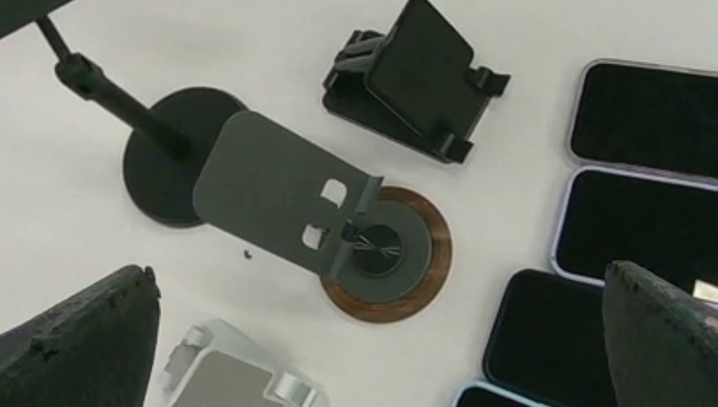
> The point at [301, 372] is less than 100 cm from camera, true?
Yes
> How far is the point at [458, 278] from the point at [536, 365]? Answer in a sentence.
The direct distance between the point at [458, 278] and the point at [536, 365] works out to 7.5 cm.
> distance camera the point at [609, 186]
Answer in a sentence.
The picture puts the point at [609, 186] at a depth of 47.6 cm.
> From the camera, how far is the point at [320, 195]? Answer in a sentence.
Measured from the camera, the point at [320, 195] is 45.1 cm away.
